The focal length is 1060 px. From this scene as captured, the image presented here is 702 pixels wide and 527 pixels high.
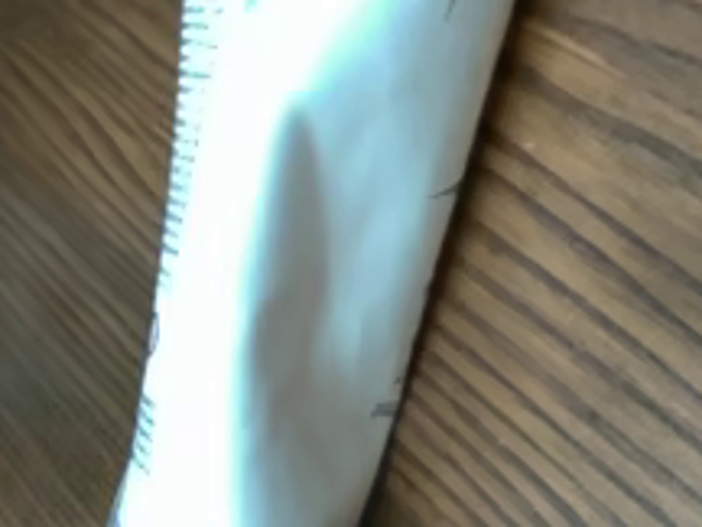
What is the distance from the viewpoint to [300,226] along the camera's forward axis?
0.134m

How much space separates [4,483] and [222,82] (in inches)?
5.49

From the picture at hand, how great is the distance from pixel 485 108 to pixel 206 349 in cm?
6.1

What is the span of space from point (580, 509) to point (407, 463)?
0.100 feet

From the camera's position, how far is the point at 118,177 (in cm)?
21.8

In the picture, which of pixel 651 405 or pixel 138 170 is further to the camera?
pixel 138 170

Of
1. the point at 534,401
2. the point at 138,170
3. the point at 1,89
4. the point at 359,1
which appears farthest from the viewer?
the point at 1,89

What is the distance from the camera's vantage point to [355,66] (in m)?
0.131

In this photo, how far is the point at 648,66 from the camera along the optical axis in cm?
14.9

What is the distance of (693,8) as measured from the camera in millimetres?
146

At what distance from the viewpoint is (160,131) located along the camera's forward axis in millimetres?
211

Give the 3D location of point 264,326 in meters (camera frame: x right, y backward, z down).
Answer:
(-0.011, -0.134, 0.008)

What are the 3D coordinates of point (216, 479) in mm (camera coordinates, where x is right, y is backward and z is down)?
(-18, -136, 28)

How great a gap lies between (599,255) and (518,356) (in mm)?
19

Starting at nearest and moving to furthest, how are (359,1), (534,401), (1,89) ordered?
(359,1), (534,401), (1,89)

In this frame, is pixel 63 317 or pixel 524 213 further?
pixel 63 317

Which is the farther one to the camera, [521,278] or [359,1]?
[521,278]

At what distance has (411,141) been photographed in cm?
13.9

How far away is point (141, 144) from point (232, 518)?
0.328ft

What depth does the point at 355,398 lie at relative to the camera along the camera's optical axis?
0.145 metres

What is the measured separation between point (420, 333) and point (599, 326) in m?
0.030

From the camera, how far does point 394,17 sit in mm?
131

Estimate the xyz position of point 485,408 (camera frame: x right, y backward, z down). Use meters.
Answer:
(0.021, -0.160, 0.022)
